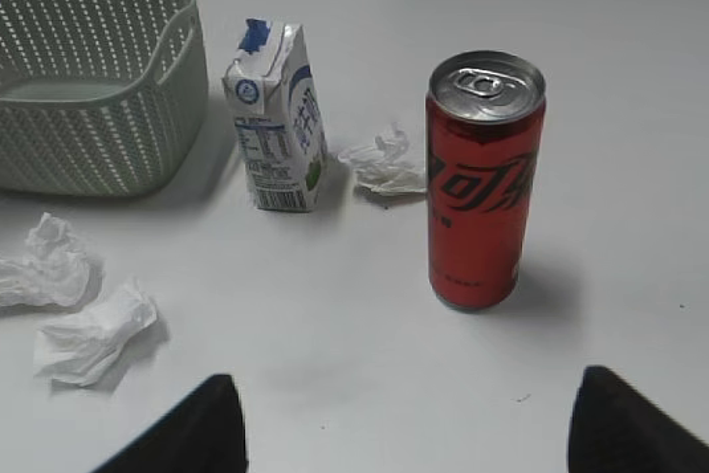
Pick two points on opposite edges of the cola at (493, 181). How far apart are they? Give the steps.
Real size ~ 5.5 cm
Edges: (426, 181), (533, 181)
Apparent size = 533 - 426 = 107 px
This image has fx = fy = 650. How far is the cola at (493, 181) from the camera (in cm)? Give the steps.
Depth = focal length * real size / apparent size = 650 * 5.5 / 107 = 33.4 cm
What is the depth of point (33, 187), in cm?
44.5
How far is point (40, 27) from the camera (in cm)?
52.5
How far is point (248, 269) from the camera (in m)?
0.424
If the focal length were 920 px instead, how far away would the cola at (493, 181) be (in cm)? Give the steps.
Depth = focal length * real size / apparent size = 920 * 5.5 / 107 = 47.3 cm
